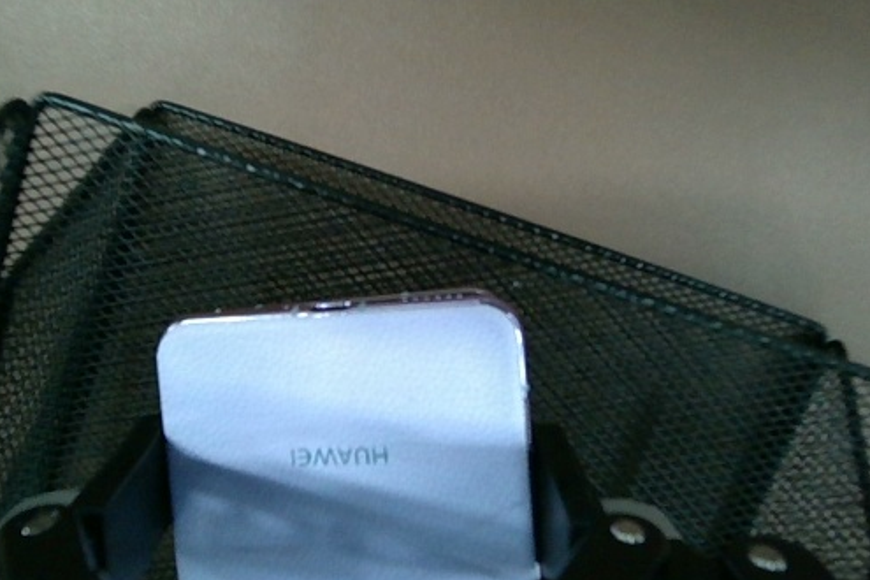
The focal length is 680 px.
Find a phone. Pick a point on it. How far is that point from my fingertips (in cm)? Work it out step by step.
Where the fingertips would meet: at (358, 445), depth ≈ 16.4 cm
Phone: at (347, 436), depth ≈ 13.6 cm
Forward = object depth - fingertip depth = 13.6 - 16.4 = -2.8 cm
Right of the fingertips ≈ 0.0 cm
Down from the fingertips ≈ -1.2 cm
Distance = sqrt(forward^2 + right^2 + down^2) = sqrt((-2.8)^2 + 0.0^2 + (-1.2)^2) = 3.0 cm
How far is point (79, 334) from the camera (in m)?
0.229
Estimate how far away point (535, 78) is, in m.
0.227
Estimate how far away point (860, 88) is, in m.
0.226
